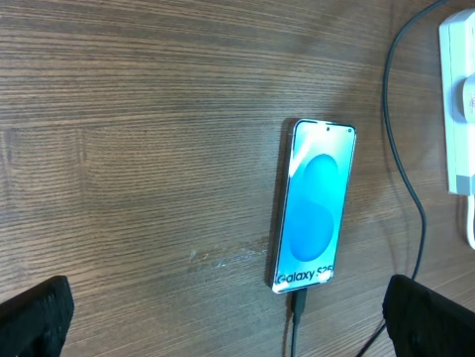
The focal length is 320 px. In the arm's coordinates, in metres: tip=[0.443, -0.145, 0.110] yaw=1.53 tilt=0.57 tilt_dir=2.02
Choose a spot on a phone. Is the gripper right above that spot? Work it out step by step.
Phone: at (319, 163)
Going straight down, the gripper lands at: (132, 197)
Offset right in the picture ≈ 0.149 m
Offset up in the picture ≈ 0.013 m
Picture right, in the arm's axes = (cos(yaw), sin(yaw)) = (cos(1.53), sin(1.53)) = (0.041, 0.999)
Picture up, in the arm's axes = (-sin(yaw), cos(yaw)) = (-0.999, 0.041)
Move = offset right × picture right + offset up × picture up = 0.149 × (0.041, 0.999) + 0.013 × (-0.999, 0.041) = (-0.007, 0.149) m
Target = tip + move = (0.443, -0.145) + (-0.007, 0.149) = (0.436, 0.004) m
Distance to move = √((-0.007)² + 0.149²) = 0.149 m
Lined up (within 0.02 m)? 0.149 ≥ 0.02, so no
